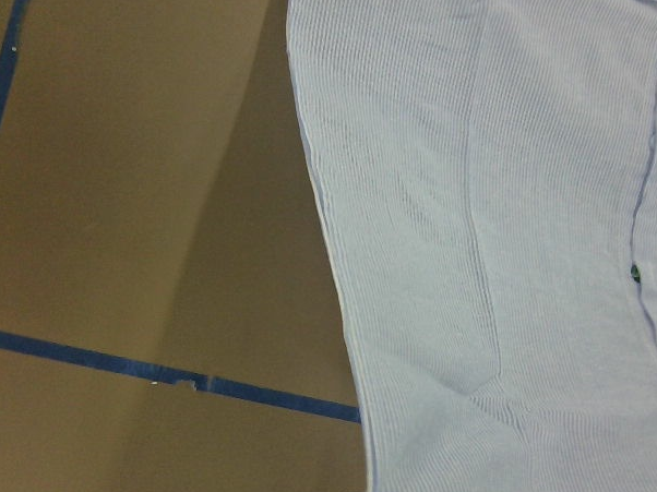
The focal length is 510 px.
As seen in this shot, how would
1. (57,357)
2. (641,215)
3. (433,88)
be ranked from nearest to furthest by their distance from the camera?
(57,357)
(433,88)
(641,215)

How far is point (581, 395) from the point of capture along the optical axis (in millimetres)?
325

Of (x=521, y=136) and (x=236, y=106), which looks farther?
(x=521, y=136)

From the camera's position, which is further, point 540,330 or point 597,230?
point 597,230

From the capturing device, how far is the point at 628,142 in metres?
0.353

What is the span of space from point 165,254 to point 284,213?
75 mm

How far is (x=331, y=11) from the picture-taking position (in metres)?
0.295

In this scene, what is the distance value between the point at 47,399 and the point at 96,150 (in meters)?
0.144

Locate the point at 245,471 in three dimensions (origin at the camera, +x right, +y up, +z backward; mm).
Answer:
(-50, -136, -304)

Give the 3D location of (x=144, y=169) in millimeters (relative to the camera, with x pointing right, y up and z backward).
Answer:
(-109, 45, -302)

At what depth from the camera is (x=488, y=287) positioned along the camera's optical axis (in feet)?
1.032

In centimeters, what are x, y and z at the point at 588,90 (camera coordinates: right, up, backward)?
(17.8, 10.7, -34.8)

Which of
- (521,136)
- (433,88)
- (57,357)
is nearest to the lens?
(57,357)

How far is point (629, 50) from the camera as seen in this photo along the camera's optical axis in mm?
353

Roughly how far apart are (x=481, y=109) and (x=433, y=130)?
42 mm

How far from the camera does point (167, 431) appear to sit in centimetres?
29.4

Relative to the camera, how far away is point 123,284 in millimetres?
297

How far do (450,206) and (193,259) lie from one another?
15.8 cm

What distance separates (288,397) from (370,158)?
0.501ft

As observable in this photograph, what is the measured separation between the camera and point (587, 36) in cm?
34.7

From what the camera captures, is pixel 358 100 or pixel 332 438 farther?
pixel 332 438

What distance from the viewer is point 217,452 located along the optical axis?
0.300m

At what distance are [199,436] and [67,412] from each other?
2.93 inches
